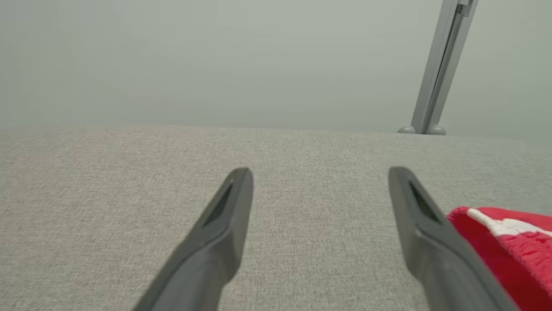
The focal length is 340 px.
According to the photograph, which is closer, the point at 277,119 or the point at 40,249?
the point at 40,249

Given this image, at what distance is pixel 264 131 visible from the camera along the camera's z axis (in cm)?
39.6

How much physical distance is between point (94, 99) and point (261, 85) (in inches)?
12.32

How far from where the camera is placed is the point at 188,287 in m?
0.068

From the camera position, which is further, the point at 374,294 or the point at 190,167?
the point at 190,167

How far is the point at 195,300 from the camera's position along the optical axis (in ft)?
0.220

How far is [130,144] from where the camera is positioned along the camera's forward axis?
0.366 meters

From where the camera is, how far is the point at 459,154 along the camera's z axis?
0.353 meters

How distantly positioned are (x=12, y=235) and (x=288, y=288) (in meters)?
0.189

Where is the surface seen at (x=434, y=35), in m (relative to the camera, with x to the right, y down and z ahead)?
(0.299, -0.228, 0.610)

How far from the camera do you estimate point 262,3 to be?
1.946 feet

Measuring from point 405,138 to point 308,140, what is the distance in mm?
117

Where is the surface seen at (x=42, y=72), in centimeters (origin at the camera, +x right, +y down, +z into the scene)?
(-41.4, -14.9, 66.6)

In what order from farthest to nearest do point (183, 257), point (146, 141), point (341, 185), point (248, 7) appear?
point (248, 7) → point (146, 141) → point (341, 185) → point (183, 257)

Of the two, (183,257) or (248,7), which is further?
(248,7)

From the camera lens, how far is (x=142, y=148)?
0.358 meters

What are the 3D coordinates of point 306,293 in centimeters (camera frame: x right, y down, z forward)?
(1.8, 8.2, 20.2)

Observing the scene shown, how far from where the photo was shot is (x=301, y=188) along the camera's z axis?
294 mm

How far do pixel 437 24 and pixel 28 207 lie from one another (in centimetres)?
64.8

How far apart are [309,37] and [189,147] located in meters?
0.363

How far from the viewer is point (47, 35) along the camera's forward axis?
63.1 centimetres

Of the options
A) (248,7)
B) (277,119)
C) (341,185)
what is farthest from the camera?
(277,119)

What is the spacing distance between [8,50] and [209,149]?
20.54 inches
